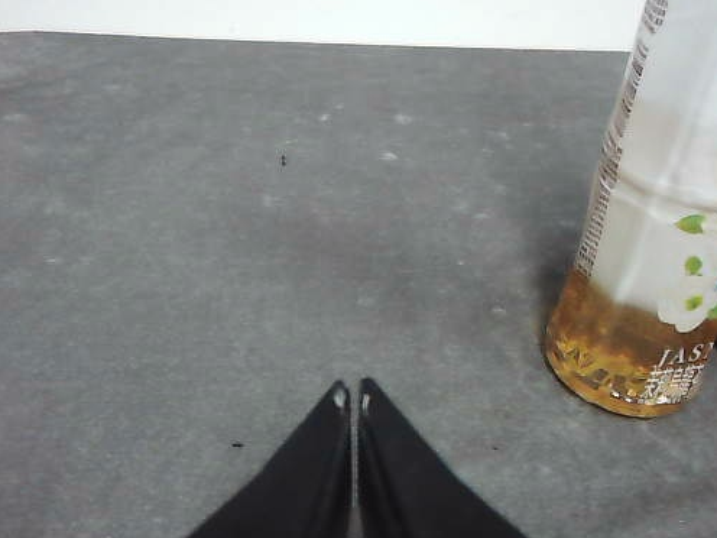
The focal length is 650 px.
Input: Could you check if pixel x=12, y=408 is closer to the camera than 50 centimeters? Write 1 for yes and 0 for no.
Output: 1
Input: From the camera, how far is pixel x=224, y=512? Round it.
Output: 8 centimeters
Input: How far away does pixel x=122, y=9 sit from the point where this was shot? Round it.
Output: 63 centimeters
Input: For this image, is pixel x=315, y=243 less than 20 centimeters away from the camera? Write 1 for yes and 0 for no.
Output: 0
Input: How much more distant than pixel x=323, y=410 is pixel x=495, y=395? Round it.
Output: 18 centimeters
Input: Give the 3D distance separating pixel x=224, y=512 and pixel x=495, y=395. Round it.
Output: 22 centimeters
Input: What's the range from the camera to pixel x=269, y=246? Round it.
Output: 37 centimeters
